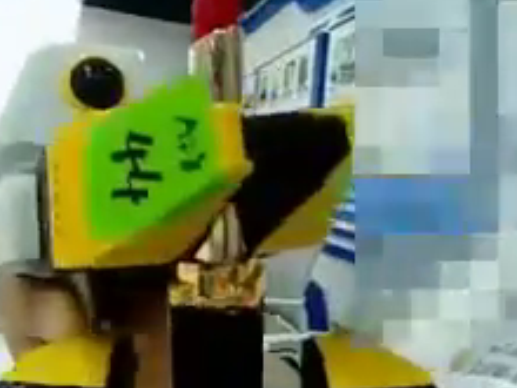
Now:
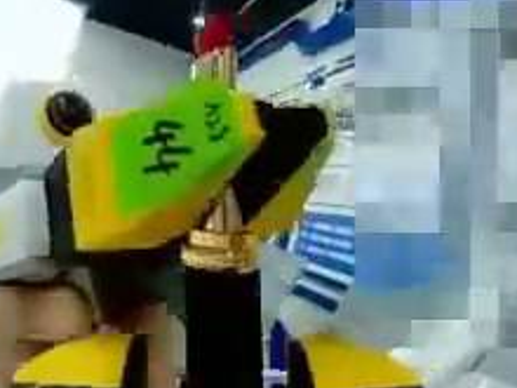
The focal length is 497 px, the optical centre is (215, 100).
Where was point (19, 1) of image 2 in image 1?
out of view
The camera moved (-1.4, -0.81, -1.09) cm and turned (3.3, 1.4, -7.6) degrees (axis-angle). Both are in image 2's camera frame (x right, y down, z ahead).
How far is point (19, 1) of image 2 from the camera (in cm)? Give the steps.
In image 1: out of view, so can't triangulate
Estimated depth ≈ 513.1 cm
